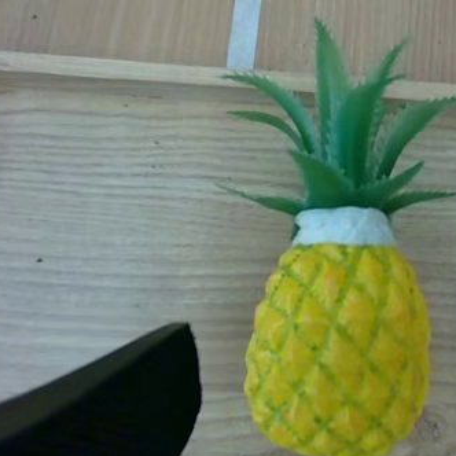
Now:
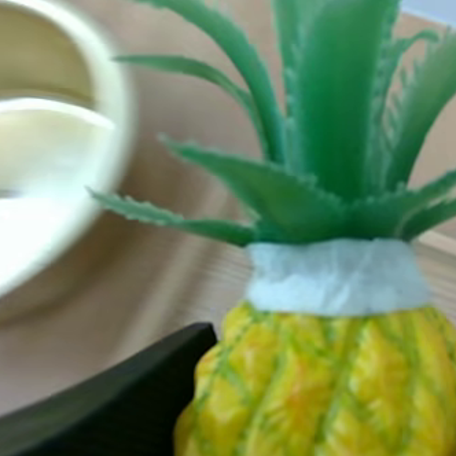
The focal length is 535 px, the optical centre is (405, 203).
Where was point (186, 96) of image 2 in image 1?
out of view
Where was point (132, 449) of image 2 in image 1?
on the gripper
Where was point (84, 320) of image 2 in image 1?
out of view
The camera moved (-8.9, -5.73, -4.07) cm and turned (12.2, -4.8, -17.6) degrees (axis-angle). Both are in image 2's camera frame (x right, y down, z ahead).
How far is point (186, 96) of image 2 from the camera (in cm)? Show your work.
In image 1: out of view, so can't triangulate
Depth ≈ 32.0 cm
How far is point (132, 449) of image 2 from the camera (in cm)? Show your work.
In image 1: it moves with the camera, so can't triangulate
Depth ≈ 8.5 cm
